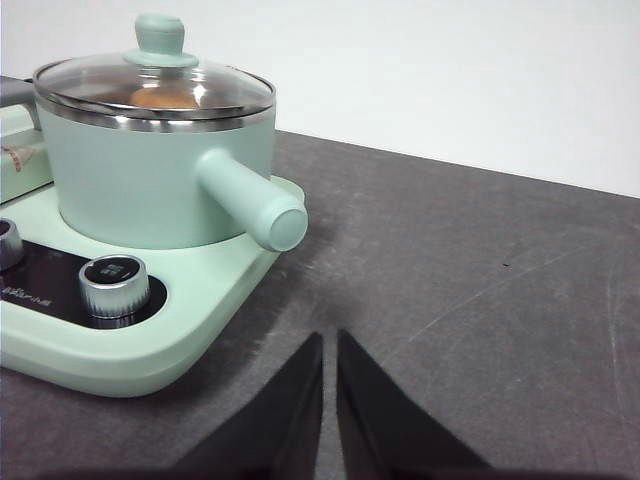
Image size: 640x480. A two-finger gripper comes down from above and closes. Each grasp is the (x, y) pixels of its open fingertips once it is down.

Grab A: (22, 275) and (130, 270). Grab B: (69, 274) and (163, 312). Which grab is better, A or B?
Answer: B

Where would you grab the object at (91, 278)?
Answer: [[57, 301], [169, 285]]

